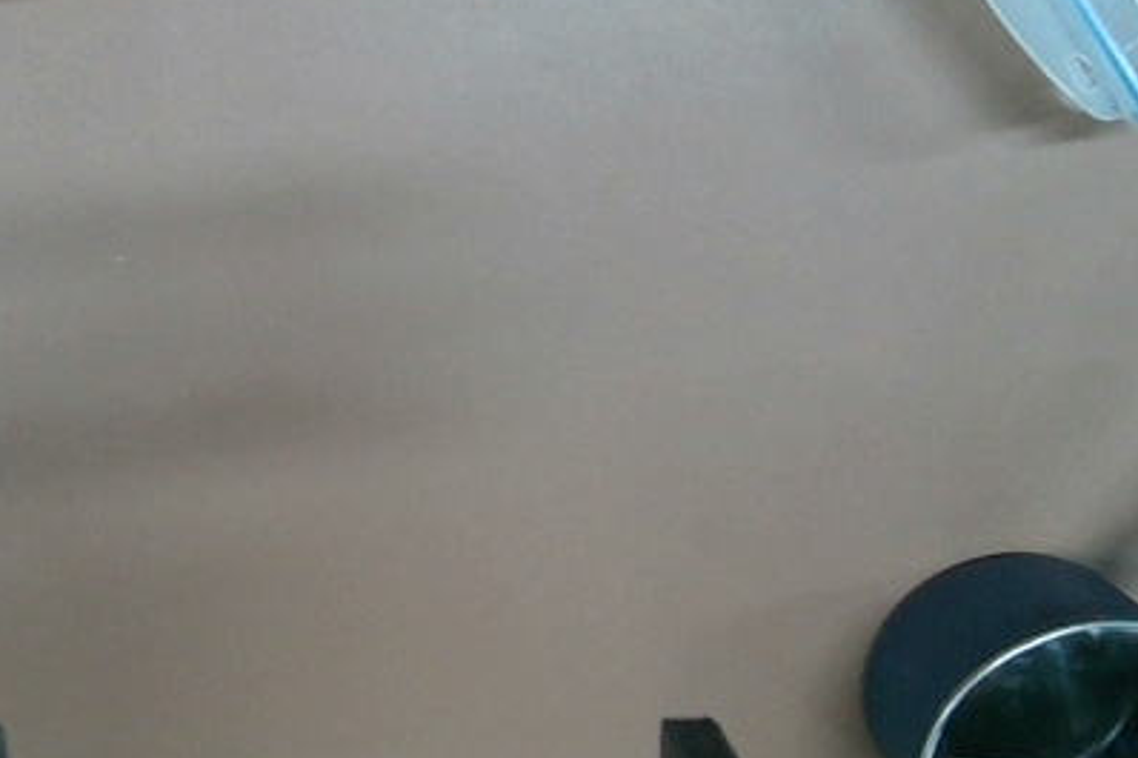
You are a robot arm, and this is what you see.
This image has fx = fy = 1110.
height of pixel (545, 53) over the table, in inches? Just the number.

0.0

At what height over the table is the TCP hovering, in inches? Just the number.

16.4

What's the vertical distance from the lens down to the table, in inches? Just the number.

22.0

